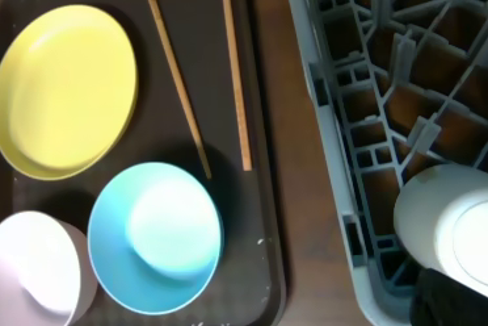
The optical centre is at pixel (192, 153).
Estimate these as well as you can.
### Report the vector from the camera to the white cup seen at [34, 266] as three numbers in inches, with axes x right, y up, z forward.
(-6.2, -4.5, 16.7)

